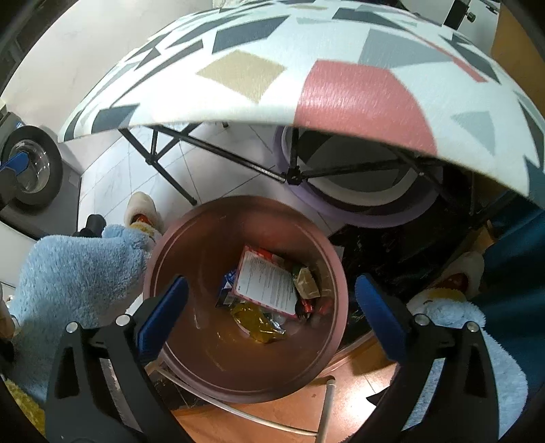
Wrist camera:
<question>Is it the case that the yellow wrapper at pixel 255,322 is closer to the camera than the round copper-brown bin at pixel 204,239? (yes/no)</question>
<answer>no</answer>
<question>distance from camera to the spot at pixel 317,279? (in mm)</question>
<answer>The spot at pixel 317,279 sits about 317 millimeters away.</answer>
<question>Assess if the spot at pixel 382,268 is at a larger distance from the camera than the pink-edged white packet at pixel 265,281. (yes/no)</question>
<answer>yes</answer>
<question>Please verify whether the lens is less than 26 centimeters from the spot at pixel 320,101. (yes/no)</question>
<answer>yes</answer>
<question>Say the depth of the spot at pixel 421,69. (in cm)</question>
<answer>10.6 centimeters, roughly.</answer>
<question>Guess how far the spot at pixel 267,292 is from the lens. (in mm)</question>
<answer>About 356 millimeters.</answer>
